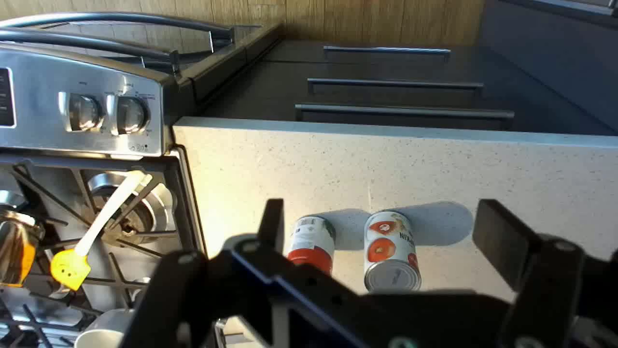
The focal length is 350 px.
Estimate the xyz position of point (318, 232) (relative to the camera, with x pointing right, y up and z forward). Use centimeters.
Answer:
(1.1, -8.5, 53.1)

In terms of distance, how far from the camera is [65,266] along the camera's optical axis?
614 millimetres

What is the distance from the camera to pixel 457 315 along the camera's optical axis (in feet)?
0.29

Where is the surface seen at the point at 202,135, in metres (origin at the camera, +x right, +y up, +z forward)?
(-0.159, 0.059, 0.515)

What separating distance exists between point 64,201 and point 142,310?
0.61 m

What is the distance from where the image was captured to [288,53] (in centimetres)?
102.1

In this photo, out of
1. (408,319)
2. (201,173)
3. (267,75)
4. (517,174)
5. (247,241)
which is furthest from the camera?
(267,75)

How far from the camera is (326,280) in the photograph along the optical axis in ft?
0.30

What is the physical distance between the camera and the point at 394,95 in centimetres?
64.0

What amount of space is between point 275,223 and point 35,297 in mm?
789

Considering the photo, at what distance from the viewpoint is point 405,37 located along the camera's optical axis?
123.3 cm

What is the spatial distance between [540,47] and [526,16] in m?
0.14

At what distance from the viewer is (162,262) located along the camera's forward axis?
0.348 ft

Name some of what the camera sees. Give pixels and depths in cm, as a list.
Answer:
- yellow spatula [70,266]: 61.2 cm
- red-banded can [311,241]: 51.1 cm

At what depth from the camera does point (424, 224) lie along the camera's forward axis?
1.797ft

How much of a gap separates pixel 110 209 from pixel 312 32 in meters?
0.95

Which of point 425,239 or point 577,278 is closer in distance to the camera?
point 577,278

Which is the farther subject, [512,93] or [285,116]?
[512,93]
